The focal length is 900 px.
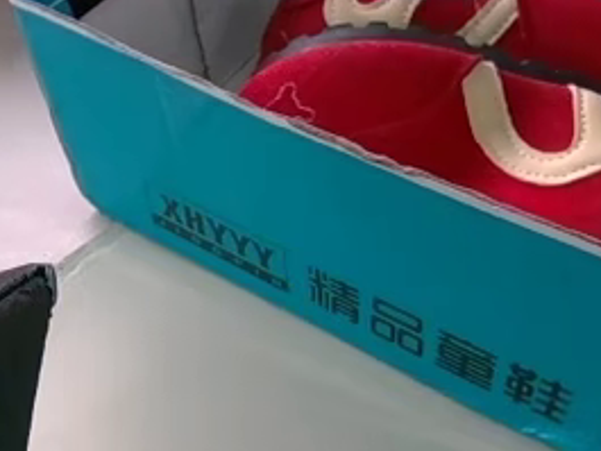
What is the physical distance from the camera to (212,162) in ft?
0.843

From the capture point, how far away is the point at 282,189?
0.805 ft

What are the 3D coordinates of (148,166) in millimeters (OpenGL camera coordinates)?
(-48, 18, -281)

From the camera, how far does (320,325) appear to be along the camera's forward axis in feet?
0.927

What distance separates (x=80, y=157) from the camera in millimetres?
303

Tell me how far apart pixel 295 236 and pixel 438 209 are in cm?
5.9

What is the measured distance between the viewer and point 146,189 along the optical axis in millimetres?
292

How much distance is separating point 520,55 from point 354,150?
3.72 inches

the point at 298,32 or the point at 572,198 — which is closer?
the point at 572,198

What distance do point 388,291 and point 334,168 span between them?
0.042 metres

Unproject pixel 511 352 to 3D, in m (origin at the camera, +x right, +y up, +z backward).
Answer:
(0.054, -0.033, -0.230)

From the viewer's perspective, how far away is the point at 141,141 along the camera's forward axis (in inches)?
10.68

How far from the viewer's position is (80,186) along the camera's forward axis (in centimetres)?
32.2

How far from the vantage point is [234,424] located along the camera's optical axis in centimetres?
27.2

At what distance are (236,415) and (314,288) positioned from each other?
0.151 ft

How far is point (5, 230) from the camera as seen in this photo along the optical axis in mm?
329

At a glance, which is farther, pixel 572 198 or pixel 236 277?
pixel 236 277

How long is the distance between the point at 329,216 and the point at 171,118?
0.177 ft

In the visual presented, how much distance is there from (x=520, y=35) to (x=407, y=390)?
11.6 centimetres

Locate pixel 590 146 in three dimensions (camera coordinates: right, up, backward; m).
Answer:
(0.077, 0.021, -0.241)
